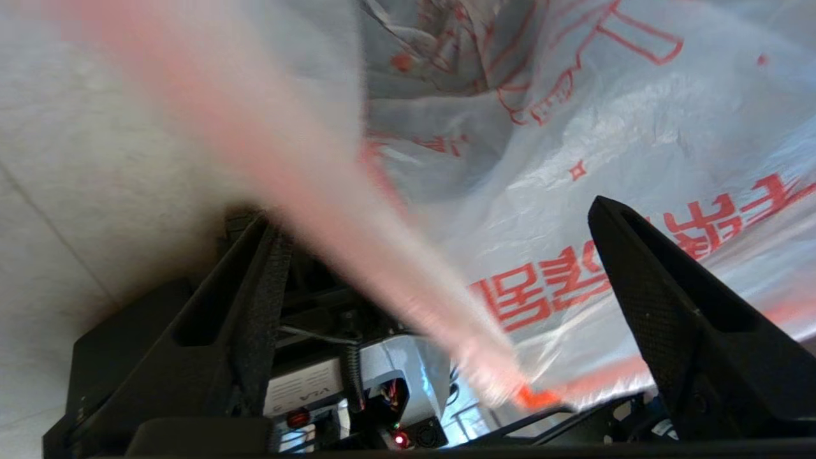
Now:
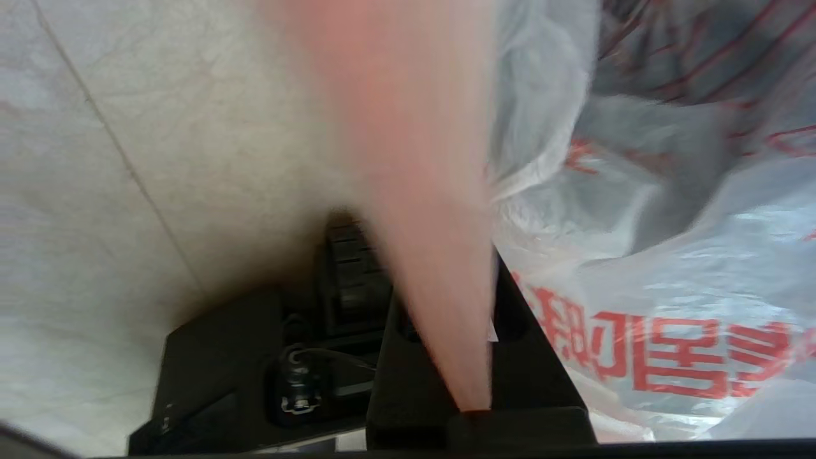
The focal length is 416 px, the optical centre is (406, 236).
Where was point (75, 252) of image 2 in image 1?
out of view
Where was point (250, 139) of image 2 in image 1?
[137, 145]
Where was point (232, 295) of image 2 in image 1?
[140, 297]
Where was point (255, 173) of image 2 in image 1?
[146, 176]
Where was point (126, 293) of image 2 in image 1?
[23, 307]
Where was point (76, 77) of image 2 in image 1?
out of view
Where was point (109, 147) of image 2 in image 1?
out of view
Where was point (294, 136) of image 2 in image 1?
[180, 139]
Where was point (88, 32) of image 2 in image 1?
out of view
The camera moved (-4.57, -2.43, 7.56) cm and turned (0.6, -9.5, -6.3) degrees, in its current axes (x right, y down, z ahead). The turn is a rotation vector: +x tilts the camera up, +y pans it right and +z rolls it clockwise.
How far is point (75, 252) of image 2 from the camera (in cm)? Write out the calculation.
Same point in image 1: out of view, so can't triangulate
Depth ~ 44.4 cm
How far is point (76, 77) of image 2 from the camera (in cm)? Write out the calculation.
Same point in image 1: out of view, so can't triangulate
Depth ~ 32.2 cm
